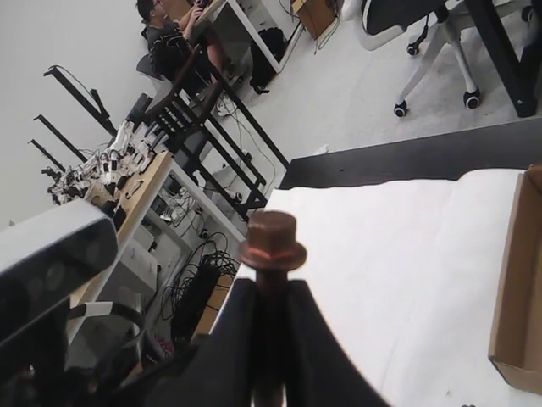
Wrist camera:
Q: Could you estimate how far point (149, 178) is from the camera? Measure in meters. Number only.
A: 1.21
Q: Could you estimate how far point (10, 64) is from the camera? Measure in meters. Number only.
A: 2.48
Q: Could you estimate how far point (460, 21) is from the camera? Measure in meters. Number only.
A: 1.62
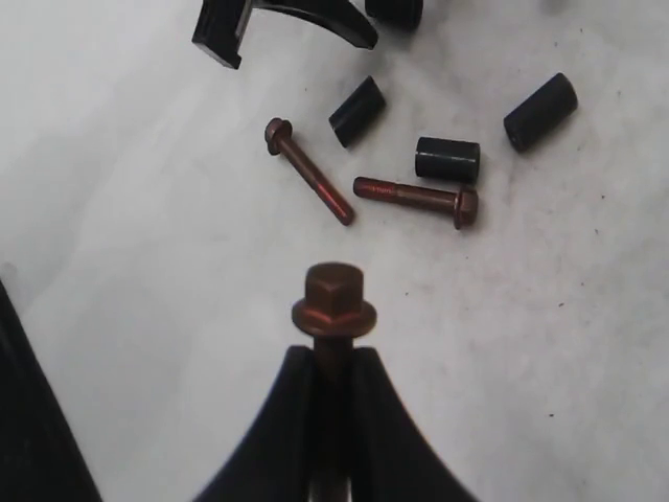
Q: Could you estimate how far point (63, 279) is from the camera? Measure in meters. Number only.
A: 0.35
Q: Could you estimate how far point (198, 271) is from the camera? Measure in meters. Number only.
A: 0.31
Q: Could you estimate how far point (42, 196) is from the camera? Measure in meters. Number only.
A: 0.36
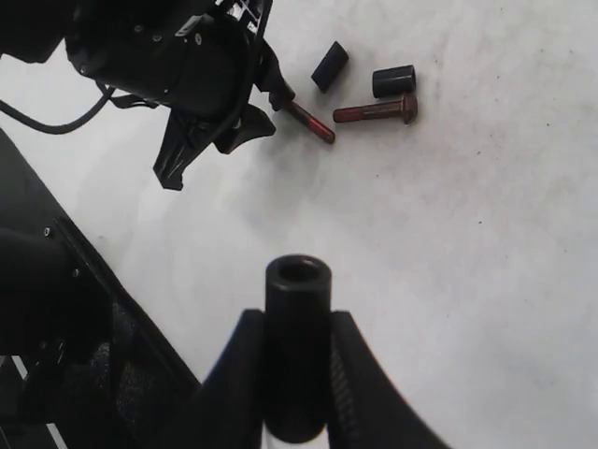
Q: Could you estimate how far point (100, 263) is from the camera? Measure in meters. Number only.
A: 0.45
Q: Could you estimate how far point (390, 165) is from the camera? Measure in meters. Number only.
A: 0.33
Q: Could you estimate how far point (42, 369) is from the camera? Measure in meters. Number only.
A: 0.43
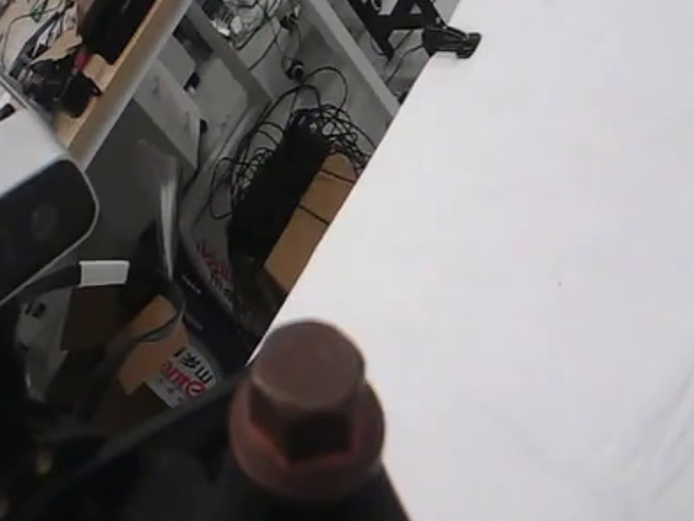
Q: Could you estimate how far point (425, 9) is from the camera? Measure in meters. Number only.
A: 1.57
Q: Could you estimate how far point (358, 447) is from the camera? Measure in meters. Number only.
A: 0.09
Q: Could you estimate how far point (346, 275) is from the camera? Measure in meters. Number only.
A: 0.65
